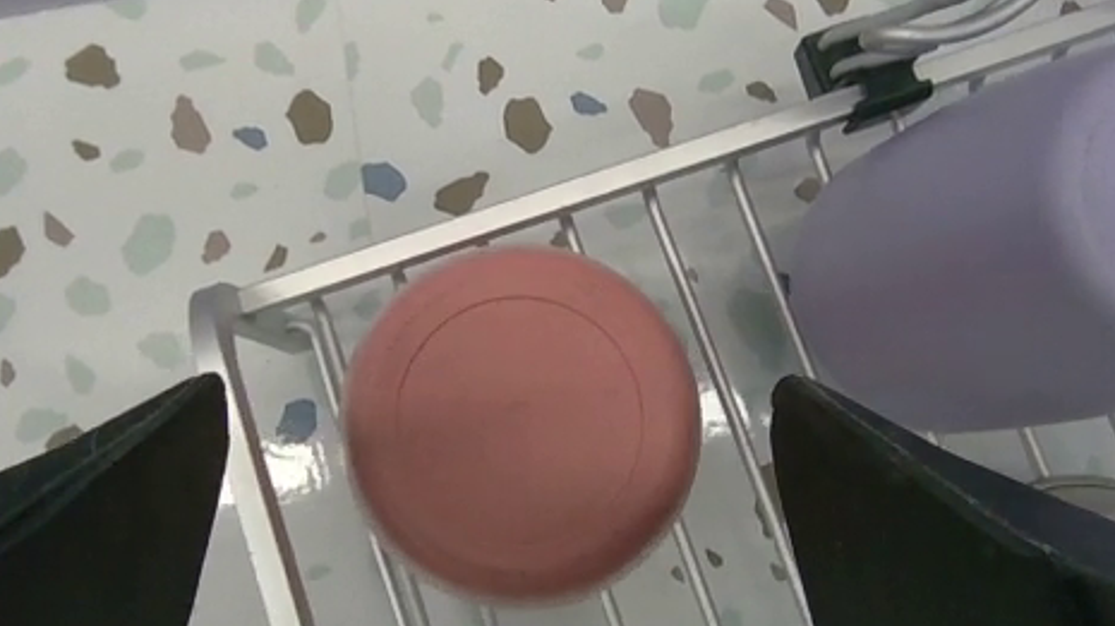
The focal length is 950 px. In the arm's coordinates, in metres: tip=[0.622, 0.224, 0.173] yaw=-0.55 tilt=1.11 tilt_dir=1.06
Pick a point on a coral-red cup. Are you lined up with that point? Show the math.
Coral-red cup: pixel (521, 418)
Spot straight below the gripper: (496, 401)
Offset right in the image: about 0.004 m
Offset up in the image: about -0.003 m
Image right, in the arm's axes = (cos(yaw), sin(yaw)) = (cos(-0.55), sin(-0.55)) = (0.853, -0.523)
Image up, in the arm's axes = (-sin(yaw), cos(yaw)) = (0.523, 0.853)
Move = offset right * image right + offset up * image up = 0.004 * (0.853, -0.523) + (-0.003) * (0.523, 0.853) = (0.002, -0.005) m
New position = tip + move = (0.622, 0.224) + (0.002, -0.005) = (0.624, 0.219) m
Length of the move = sqrt(0.002^2 + (-0.005)^2) = 0.005 m
Lined up (within 0.02 m)? 0.005 < 0.02, so yes
